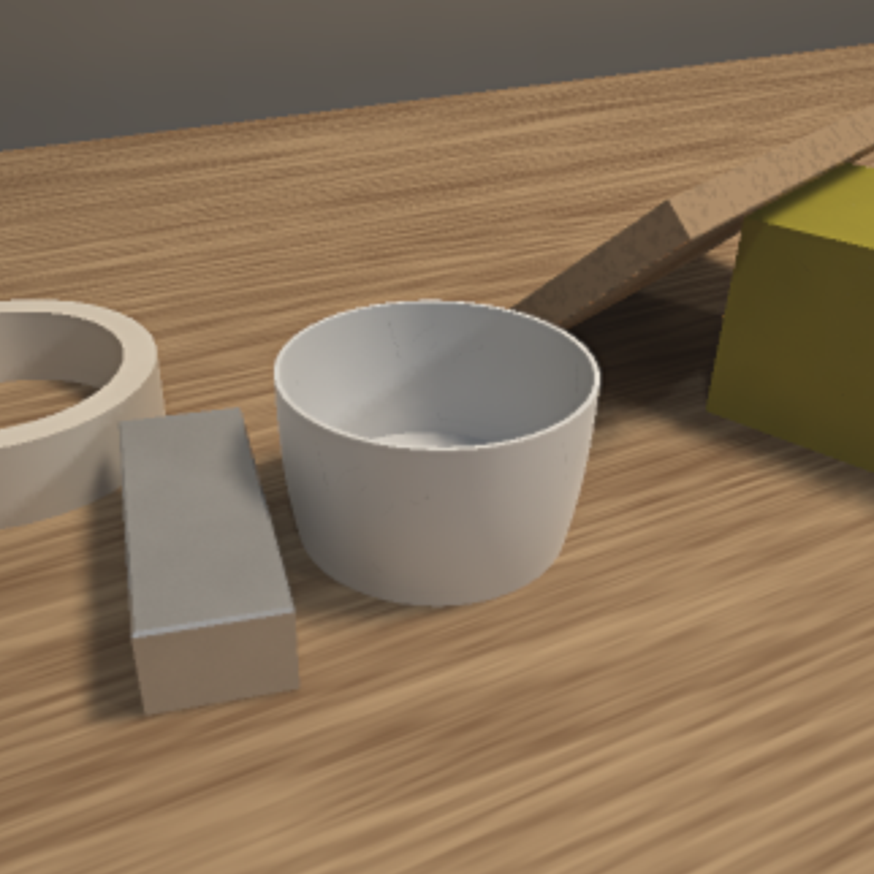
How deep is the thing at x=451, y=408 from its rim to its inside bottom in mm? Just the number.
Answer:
39
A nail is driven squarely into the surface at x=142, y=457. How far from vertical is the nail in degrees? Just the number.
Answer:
0
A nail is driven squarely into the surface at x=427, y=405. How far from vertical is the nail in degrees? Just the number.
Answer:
83
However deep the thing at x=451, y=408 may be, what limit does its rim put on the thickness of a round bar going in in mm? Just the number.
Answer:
75
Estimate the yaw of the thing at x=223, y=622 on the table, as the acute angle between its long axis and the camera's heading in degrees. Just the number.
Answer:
17
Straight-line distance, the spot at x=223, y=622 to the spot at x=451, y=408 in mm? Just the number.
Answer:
113
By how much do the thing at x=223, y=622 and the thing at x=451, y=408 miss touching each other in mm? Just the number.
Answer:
6
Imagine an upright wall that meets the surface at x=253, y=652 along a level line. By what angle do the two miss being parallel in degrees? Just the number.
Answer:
0
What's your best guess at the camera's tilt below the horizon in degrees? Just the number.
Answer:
31
